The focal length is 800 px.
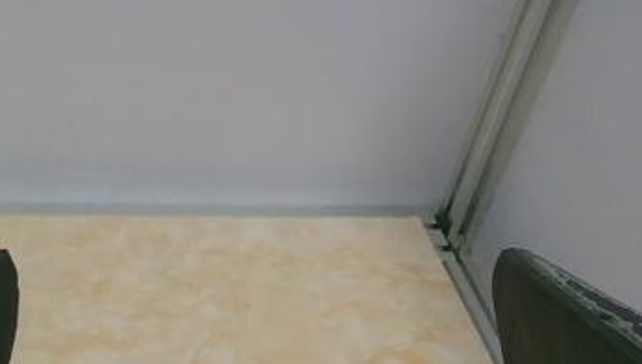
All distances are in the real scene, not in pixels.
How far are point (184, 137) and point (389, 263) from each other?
19.8 centimetres

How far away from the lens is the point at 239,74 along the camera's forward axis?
62.6cm

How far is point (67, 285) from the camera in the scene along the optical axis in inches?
22.44

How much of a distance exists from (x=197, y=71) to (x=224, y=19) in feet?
0.16

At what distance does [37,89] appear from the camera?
59.0 centimetres

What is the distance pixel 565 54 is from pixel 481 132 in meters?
0.11

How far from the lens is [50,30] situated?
56.5cm

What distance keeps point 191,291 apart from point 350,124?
0.20m

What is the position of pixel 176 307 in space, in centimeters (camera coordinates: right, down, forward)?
(-10.5, 9.1, 57.8)

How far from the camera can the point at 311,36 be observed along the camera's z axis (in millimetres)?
622

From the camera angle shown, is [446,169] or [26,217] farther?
[446,169]

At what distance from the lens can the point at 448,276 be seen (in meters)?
0.67

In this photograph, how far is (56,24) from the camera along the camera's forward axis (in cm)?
56.3

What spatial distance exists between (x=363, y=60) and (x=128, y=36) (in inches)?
7.39

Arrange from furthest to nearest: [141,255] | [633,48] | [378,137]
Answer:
1. [378,137]
2. [141,255]
3. [633,48]

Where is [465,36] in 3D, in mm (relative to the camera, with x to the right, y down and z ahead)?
(117, -120, 656)

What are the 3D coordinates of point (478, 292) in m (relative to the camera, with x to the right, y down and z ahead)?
(0.132, 0.093, 0.688)

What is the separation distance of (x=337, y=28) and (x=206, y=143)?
14.3 cm

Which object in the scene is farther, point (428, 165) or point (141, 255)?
point (428, 165)

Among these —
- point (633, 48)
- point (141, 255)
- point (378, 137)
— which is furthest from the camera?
point (378, 137)

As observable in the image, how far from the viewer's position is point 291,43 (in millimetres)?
621

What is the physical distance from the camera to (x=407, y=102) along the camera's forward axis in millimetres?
684
